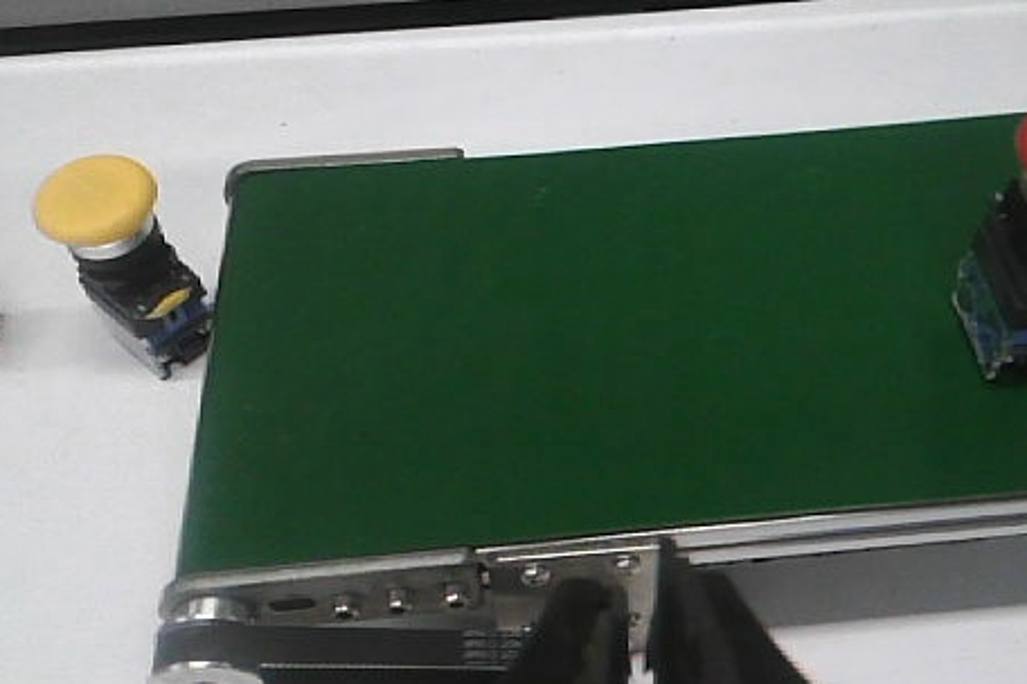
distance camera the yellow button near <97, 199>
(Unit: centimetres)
About 35.8 centimetres

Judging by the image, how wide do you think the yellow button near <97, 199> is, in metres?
About 0.037 metres

